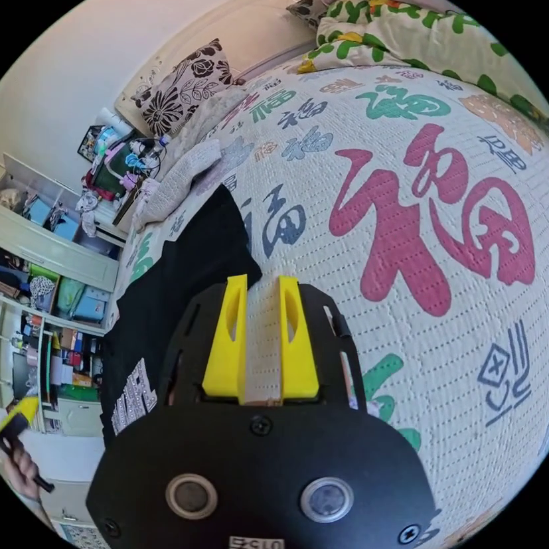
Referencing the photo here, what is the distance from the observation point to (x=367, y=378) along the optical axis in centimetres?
11.8

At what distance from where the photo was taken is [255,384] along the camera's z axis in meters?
0.166

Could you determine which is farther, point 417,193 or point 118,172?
point 118,172

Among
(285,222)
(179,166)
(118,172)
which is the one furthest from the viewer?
(118,172)

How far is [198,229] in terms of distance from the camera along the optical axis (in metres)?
0.314

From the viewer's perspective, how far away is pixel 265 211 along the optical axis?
0.811 feet

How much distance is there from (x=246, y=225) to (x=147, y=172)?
120.5 centimetres

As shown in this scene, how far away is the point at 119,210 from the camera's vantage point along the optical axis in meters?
1.178

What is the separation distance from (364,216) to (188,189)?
0.458m

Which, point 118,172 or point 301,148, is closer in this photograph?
point 301,148

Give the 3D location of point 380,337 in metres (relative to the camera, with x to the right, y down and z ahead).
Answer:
(0.082, 0.047, 0.124)

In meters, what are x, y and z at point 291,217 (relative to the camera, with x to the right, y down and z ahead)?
(0.021, -0.068, 0.217)

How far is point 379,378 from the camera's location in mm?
113

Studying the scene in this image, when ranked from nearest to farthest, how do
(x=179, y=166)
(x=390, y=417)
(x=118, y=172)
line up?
(x=390, y=417), (x=179, y=166), (x=118, y=172)

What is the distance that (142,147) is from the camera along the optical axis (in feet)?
3.311

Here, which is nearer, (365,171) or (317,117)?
(365,171)

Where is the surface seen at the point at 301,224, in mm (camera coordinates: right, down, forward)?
(30, -56, 205)

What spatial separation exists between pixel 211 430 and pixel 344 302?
0.136m

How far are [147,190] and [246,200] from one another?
0.636 m

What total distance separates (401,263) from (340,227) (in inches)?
2.72

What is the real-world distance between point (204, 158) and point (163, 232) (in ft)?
0.746

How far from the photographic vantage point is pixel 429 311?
0.364ft

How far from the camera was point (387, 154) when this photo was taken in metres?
0.179
